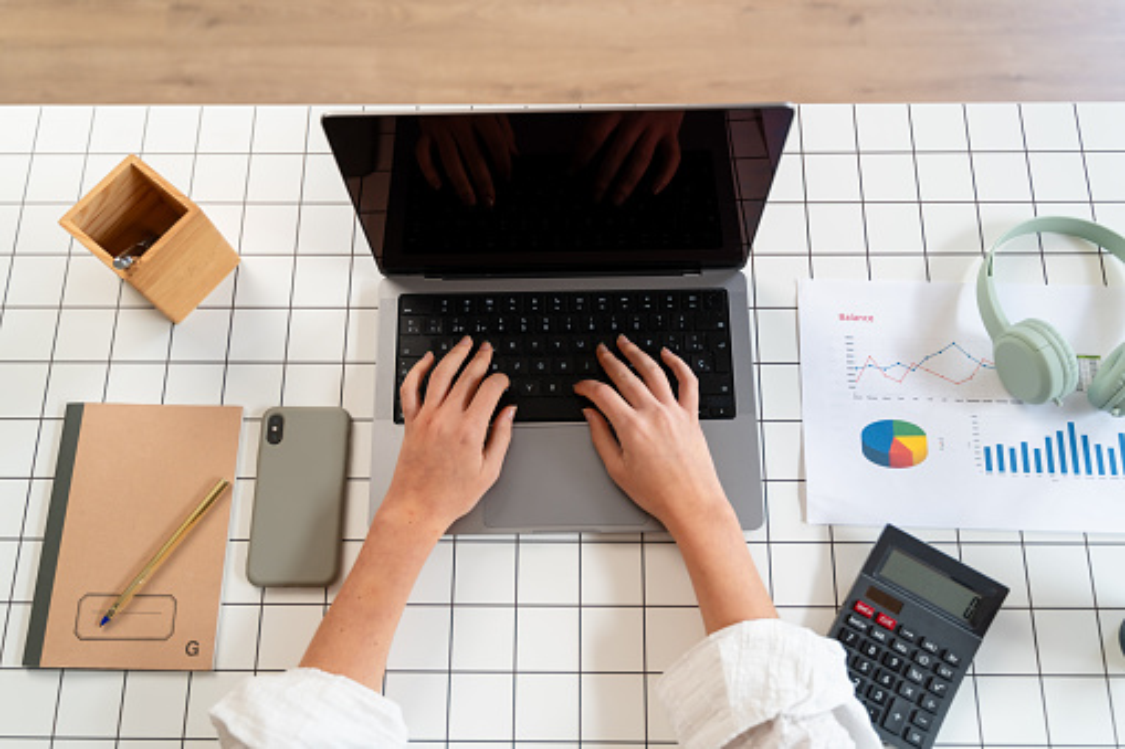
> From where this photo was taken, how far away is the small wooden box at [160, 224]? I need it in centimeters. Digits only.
89.9
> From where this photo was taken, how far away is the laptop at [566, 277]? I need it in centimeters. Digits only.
92.1
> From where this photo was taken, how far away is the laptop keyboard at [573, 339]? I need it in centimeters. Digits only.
89.9
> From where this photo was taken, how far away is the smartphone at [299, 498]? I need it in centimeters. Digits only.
88.8
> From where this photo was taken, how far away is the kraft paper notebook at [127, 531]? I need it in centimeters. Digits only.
87.8
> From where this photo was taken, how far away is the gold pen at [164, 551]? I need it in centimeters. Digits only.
87.2
